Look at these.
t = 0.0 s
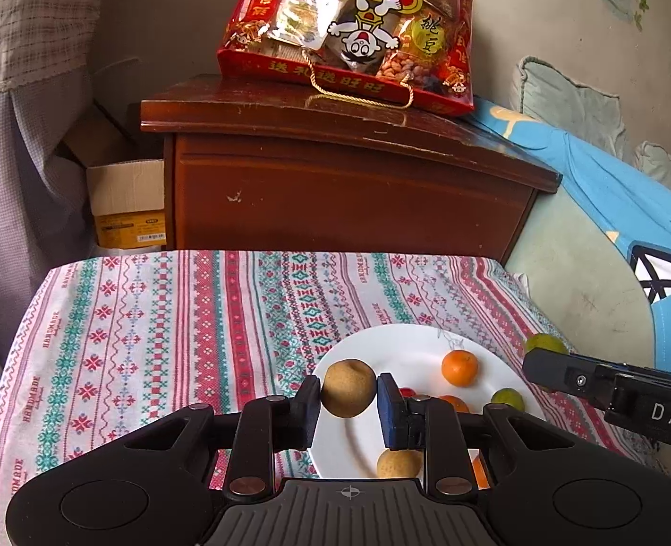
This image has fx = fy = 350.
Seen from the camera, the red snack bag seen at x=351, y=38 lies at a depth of 42.1 cm.
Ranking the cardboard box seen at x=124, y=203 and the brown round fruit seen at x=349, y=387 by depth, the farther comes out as the cardboard box.
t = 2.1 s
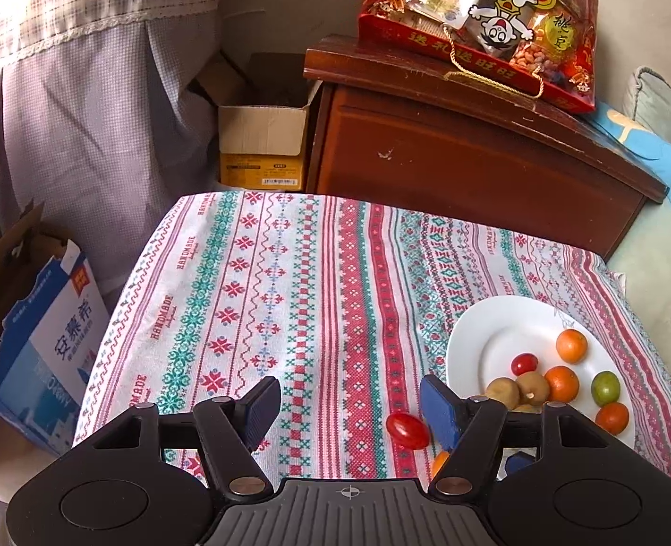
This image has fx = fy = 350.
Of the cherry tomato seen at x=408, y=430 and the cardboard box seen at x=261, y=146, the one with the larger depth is the cardboard box.
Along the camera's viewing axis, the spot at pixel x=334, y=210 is 35.0 cm out.
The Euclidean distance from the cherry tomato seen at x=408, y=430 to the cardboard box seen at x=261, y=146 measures 41.4 cm.
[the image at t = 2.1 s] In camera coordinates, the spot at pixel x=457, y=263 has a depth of 34.4 cm.
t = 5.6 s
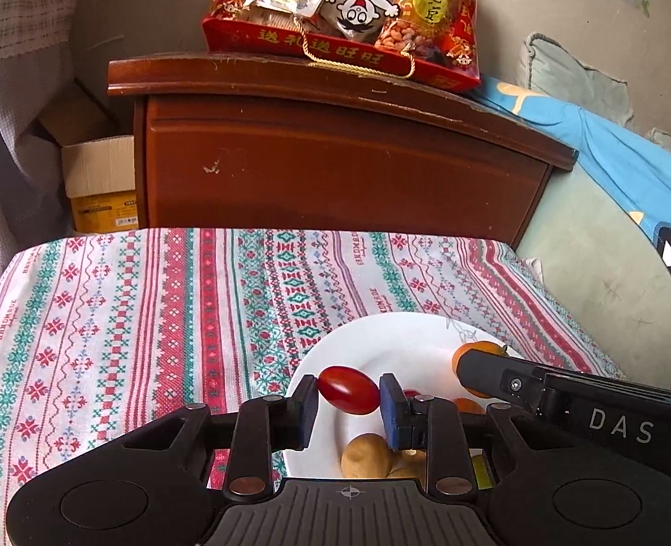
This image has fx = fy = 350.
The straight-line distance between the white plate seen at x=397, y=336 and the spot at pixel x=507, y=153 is 24.1 cm.
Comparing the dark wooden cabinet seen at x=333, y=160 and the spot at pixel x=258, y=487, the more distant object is the dark wooden cabinet seen at x=333, y=160.
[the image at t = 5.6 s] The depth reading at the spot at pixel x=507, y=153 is 33.4 cm.
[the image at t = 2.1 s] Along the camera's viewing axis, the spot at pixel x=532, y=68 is 41.2 cm out.
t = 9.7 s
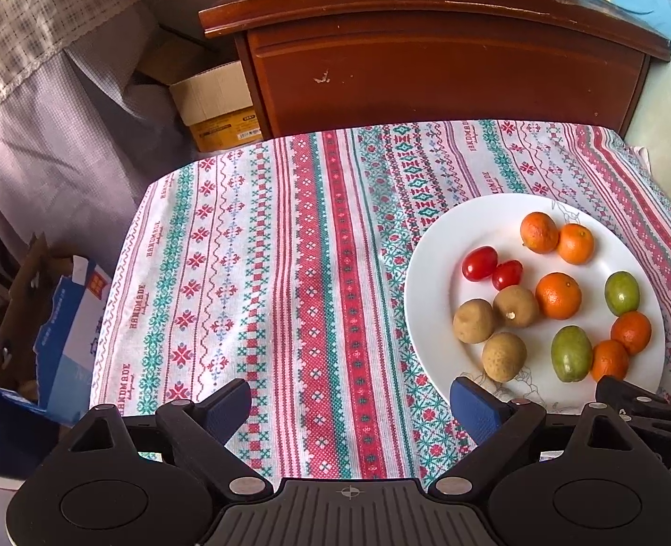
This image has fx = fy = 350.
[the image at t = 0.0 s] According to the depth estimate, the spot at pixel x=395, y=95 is 49.1 cm from the camera.
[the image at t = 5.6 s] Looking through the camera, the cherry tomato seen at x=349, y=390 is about 13.7 cm away.
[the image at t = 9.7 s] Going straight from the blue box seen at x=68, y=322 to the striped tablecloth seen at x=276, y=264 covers 34.1 cm.
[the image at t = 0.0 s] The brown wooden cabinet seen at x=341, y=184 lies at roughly 35.2 cm from the camera.
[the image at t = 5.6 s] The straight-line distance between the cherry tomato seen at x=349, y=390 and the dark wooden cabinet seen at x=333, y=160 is 22.4 cm.
